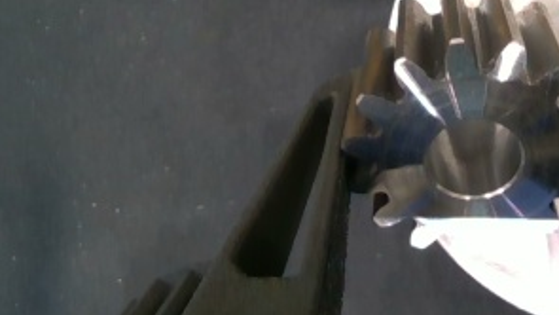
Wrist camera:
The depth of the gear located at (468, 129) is 0.095 m.
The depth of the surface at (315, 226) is 0.086 m.
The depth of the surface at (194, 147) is 0.171 m.
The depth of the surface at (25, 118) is 0.178 m.
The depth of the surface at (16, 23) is 0.169 m.
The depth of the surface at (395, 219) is 0.102 m.
